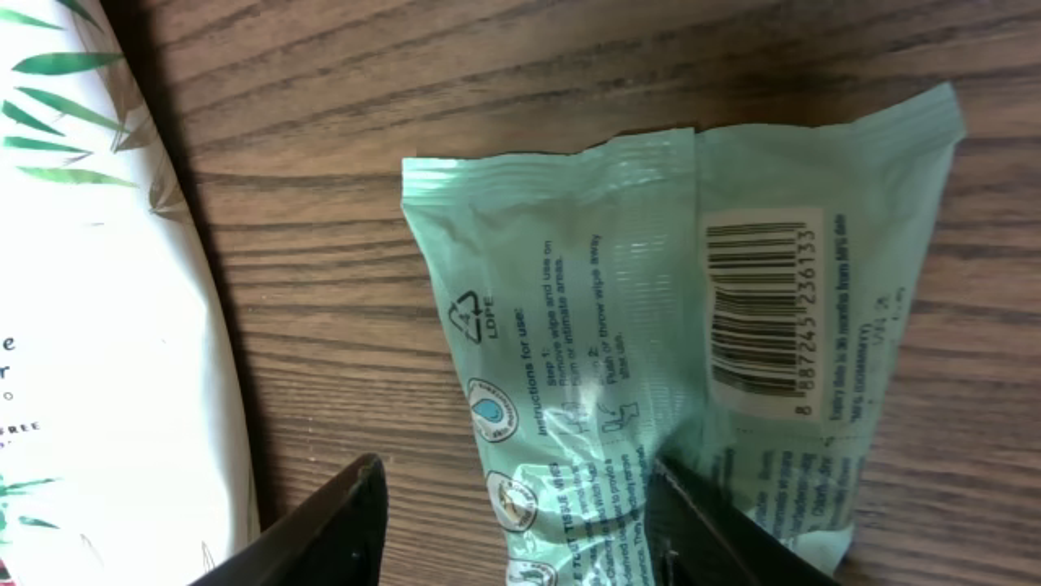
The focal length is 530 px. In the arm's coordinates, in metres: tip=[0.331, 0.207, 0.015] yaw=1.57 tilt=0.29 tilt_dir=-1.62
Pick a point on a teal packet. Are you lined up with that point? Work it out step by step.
Teal packet: pixel (674, 269)
Spot straight below the gripper: (527, 453)
Gap right in the image ~ 0.023 m
Gap up in the image ~ 0.039 m
Image right, in the arm's axes = (cos(yaw), sin(yaw)) = (cos(1.57), sin(1.57)) = (0.001, 1.000)
Image up, in the arm's axes = (-sin(yaw), cos(yaw)) = (-1.000, 0.001)
Move = gap right * image right + gap up * image up = 0.023 * (0.001, 1.000) + 0.039 * (-1.000, 0.001) = (-0.039, 0.023) m
Target = tip + move = (0.331, 0.207) + (-0.039, 0.023) = (0.292, 0.230) m
Distance to move = sqrt((-0.039)**2 + 0.023**2) = 0.045 m
Lined up (within 0.02 m)? 0.045 >= 0.02, so no
